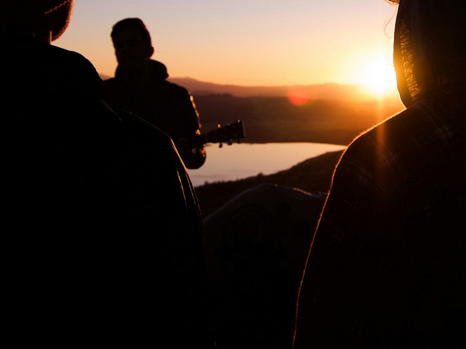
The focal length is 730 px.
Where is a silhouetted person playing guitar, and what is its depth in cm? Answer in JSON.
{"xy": [153, 92], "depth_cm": 344.0}
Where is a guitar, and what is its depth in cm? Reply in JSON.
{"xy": [223, 134], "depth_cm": 375.0}
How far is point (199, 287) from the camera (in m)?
1.290
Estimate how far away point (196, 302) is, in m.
1.281
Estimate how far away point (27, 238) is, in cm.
118.2
